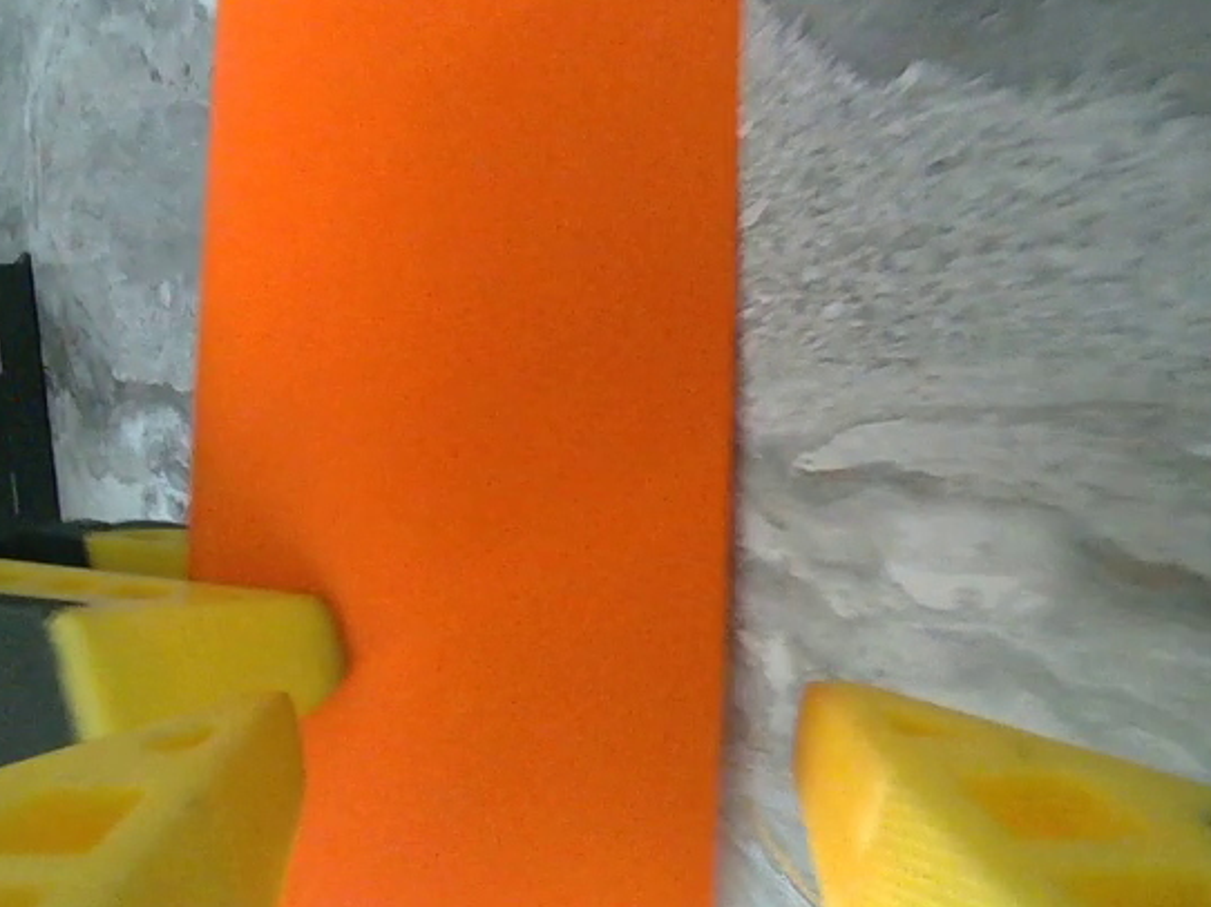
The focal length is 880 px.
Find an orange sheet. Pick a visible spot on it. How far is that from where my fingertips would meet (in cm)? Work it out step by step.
Where the fingertips would meet: pixel (551, 729), depth ≈ 9.3 cm
Orange sheet: pixel (472, 287), depth ≈ 13.8 cm
Forward = object depth - fingertip depth = 13.8 - 9.3 = 4.5 cm
Right of the fingertips ≈ -1.2 cm
Down from the fingertips ≈ -5.3 cm
Total distance = √(forward² + right² + down²) = √(4.5² + (-1.2)² + (-5.3)²) = 7.1 cm
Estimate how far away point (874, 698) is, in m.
0.085
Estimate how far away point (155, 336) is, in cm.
35.2
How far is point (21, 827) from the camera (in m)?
0.069
